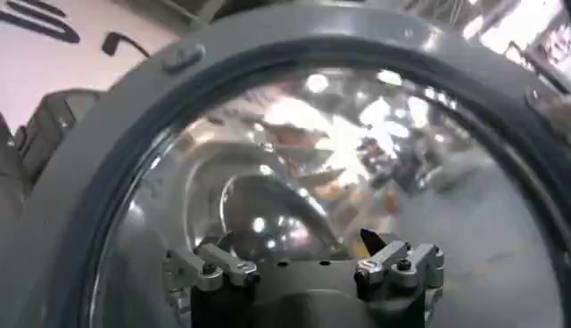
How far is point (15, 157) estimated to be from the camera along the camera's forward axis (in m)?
0.374

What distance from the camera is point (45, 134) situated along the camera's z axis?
0.455 m

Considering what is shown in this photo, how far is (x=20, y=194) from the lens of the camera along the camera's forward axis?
34.2 centimetres

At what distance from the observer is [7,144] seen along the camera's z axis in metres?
0.376

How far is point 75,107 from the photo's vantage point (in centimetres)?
46.8

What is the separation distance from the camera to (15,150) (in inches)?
15.04

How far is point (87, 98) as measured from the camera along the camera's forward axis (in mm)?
488

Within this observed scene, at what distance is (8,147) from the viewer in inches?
14.72
